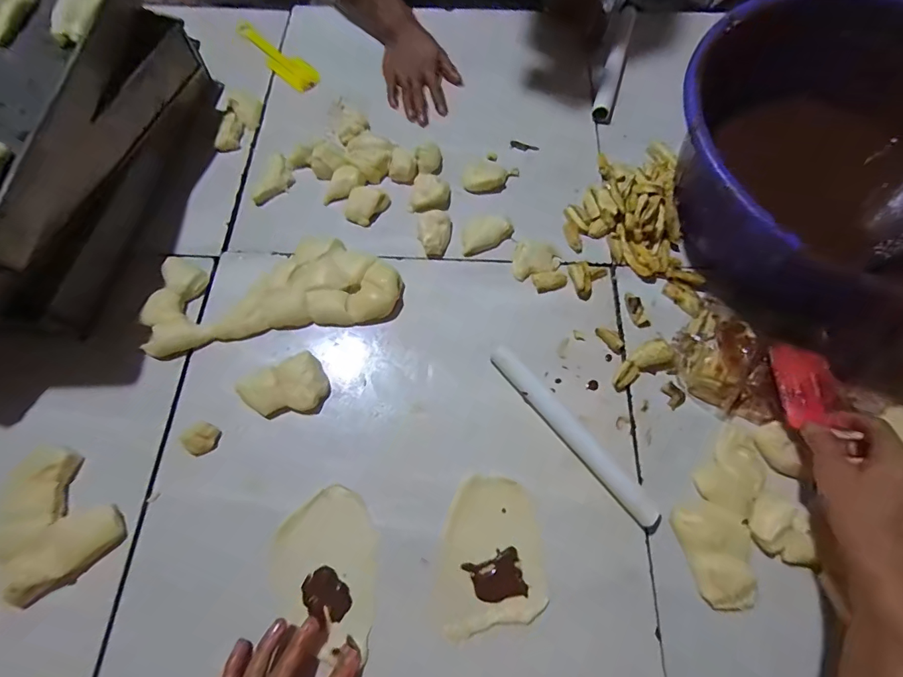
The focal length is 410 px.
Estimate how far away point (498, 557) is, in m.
0.396
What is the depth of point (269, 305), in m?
0.472
